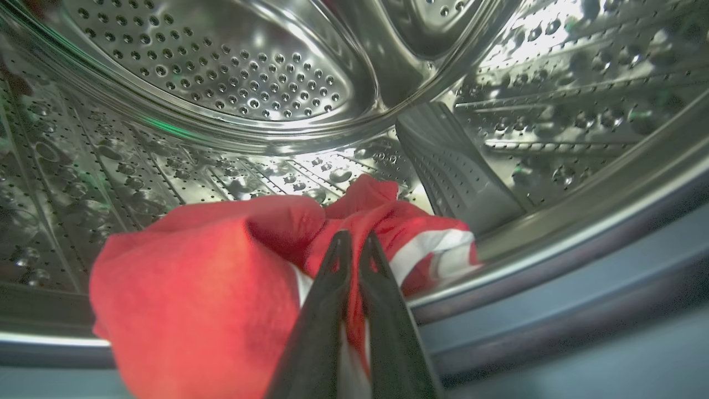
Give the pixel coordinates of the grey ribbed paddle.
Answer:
(455, 172)

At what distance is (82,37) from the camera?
240 millimetres

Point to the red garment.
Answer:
(210, 277)
